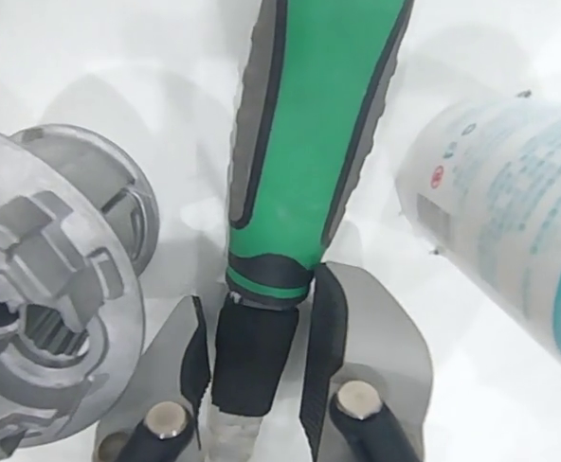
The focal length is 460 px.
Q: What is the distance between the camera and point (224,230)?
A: 124 mm
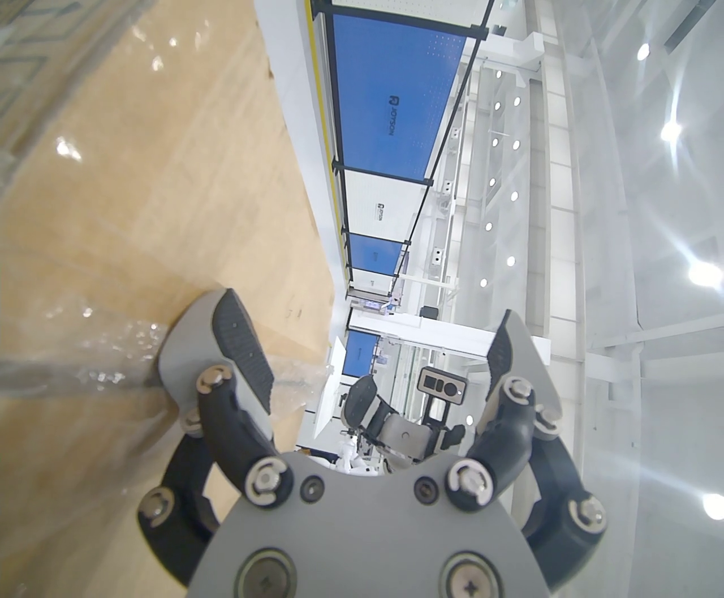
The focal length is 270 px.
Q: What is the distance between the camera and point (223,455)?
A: 65 mm
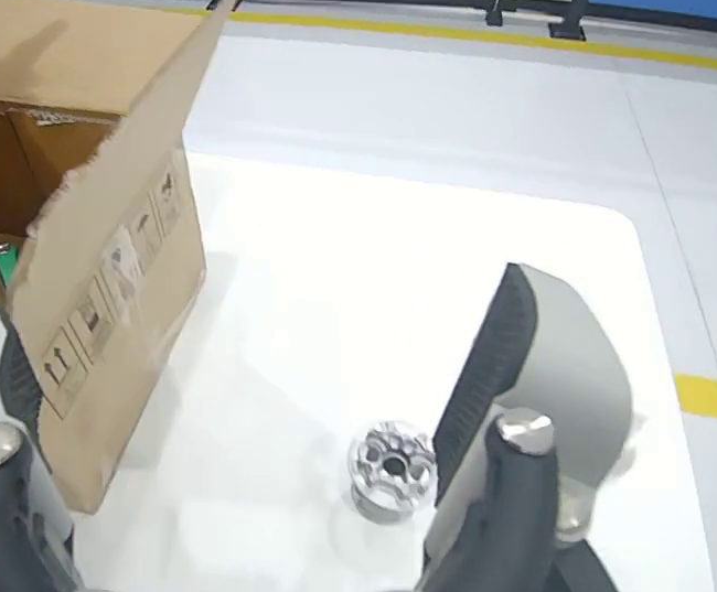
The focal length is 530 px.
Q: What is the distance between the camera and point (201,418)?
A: 404 mm
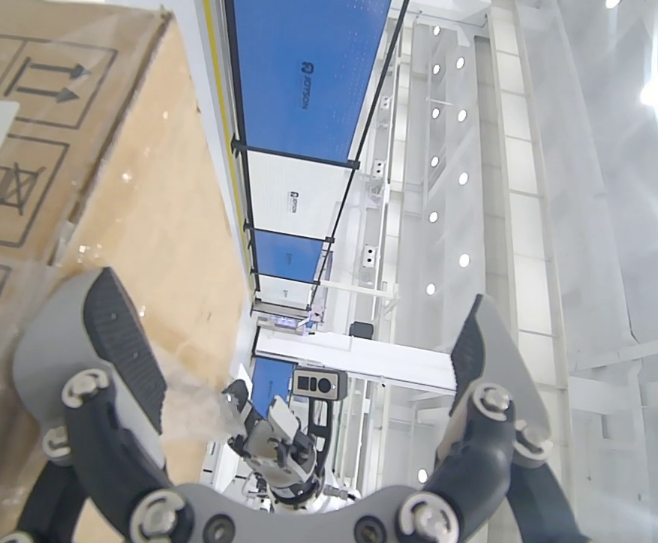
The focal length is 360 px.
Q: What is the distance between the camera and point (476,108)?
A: 6347 mm
